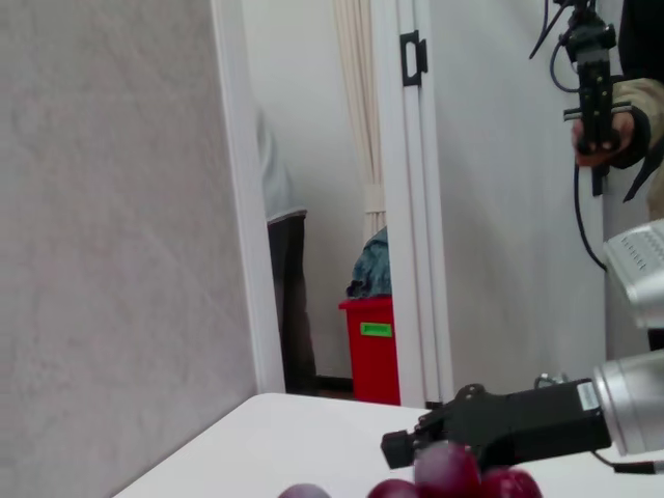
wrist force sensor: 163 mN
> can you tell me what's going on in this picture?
a white table with part of a white and black robot arm and some round dark red things sits in front of a doorway, with a person partly visible beyond it and another at the right holding a black device.
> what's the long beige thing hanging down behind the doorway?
it looks like a curtain.
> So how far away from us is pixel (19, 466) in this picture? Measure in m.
approx. 0.55 meters
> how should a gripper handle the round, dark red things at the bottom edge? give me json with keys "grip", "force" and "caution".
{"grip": "close slowly around one at a time", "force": "light", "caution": "they may be soft or roll away, so avoid squeezing hard"}
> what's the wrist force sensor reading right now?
163 mN
